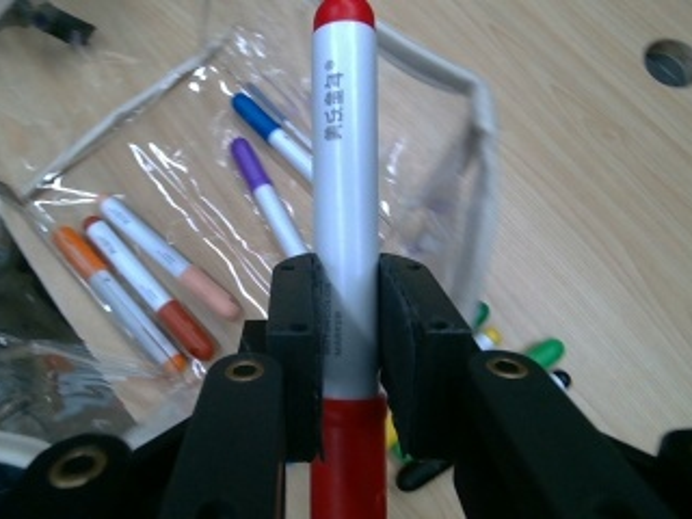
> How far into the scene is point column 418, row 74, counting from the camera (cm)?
Point column 418, row 74 sits about 15.0cm away.
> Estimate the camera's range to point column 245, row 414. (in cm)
Depth: 6.3cm.
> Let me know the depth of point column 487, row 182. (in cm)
Roughly 14.3cm from the viewpoint.
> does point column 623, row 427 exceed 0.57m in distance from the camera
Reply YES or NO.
NO
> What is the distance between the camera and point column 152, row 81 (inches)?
Maybe 14.6in.
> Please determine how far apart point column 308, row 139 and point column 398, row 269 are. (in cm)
Roughly 27.7cm in a straight line.
